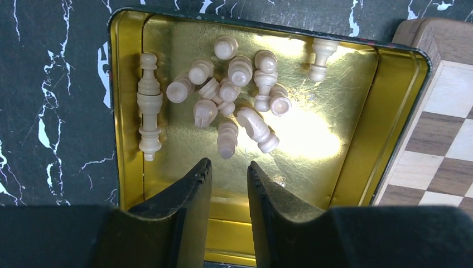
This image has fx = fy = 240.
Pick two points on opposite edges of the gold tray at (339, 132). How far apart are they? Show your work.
True size ≈ 17.0 cm
Opposite edges: (116, 123), (387, 165)
Apparent size = √((387 - 116)² + (165 - 123)²) = 274 px
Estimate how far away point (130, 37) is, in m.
0.15
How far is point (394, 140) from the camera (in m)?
0.14
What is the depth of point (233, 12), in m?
0.17
